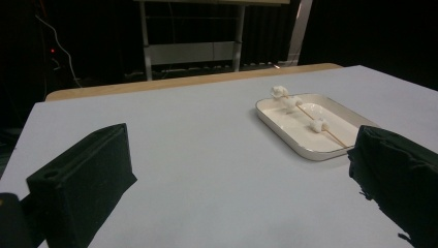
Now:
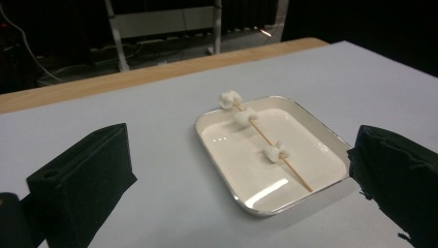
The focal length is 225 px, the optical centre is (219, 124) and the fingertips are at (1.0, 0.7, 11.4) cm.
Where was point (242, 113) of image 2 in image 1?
[291, 99]
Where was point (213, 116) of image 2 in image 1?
[268, 102]
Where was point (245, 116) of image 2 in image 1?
[293, 101]
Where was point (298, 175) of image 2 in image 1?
[338, 140]
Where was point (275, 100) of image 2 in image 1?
[311, 97]
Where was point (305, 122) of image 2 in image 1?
[337, 111]
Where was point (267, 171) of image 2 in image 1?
[314, 137]
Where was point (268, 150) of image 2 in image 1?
[313, 122]
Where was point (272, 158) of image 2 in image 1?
[317, 128]
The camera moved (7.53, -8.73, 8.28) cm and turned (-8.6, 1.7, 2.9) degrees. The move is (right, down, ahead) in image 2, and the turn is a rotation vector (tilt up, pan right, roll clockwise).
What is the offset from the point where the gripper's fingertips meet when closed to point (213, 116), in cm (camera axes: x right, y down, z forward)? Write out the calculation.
Match in image 1: (268, 102)
Lens distortion: small
With the camera's turn undone = (268, 102) rotated by (8.6, -1.7, -2.9) degrees = (260, 65)
Shift in y = 65 - 116 = -51 px
Pixels from centre = 65 - 124 = -59 px
Depth = (focal length · move down - pixels from centre · move ahead) / shift = (225 · (-8.73) - (-59) · 8.28) / (-51) = (-1964.25 - (-488.52)) / (-51) = -1475.73 / (-51) = 28.9 cm
Right of the camera = (x - centre x) · depth / focal length = (213 - 219) · 28.9 / 225 = -0.8 cm
Down from the camera = (y - centre y) · depth / focal length = (116 - 124) · 28.9 / 225 = -1.0 cm
Offset = (right, down, depth) - fingertips = (-0.8, -1.0, 28.9) - (1.0, 0.7, 11.4) = (-1.8, -1.7, 17.5) cm
Is that point where the fingertips would close? no
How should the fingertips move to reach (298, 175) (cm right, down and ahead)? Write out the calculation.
Match in image 1: (338, 140)
Lens distortion: small
With the camera's turn undone = (338, 140) rotated by (8.6, -1.7, -2.9) degrees = (330, 100)
Shift in y = 100 - 175 = -75 px
Pixels from centre = 100 - 124 = -24 px
Depth = (focal length · move down - pixels from centre · move ahead) / shift = (225 · (-8.73) - (-24) · 8.28) / (-75) = (-1964.25 - (-198.72)) / (-75) = -1765.53 / (-75) = 23.5 cm
Right of the camera = (x - centre x) · depth / focal length = (298 - 219) · 23.5 / 225 = 8.3 cm
Down from the camera = (y - centre y) · depth / focal length = (175 - 124) · 23.5 / 225 = 5.3 cm
Offset = (right, down, depth) - fingertips = (8.3, 5.3, 23.5) - (1.0, 0.7, 11.4) = (7.3, 4.6, 12.1) cm
Is that point where the fingertips would close? no
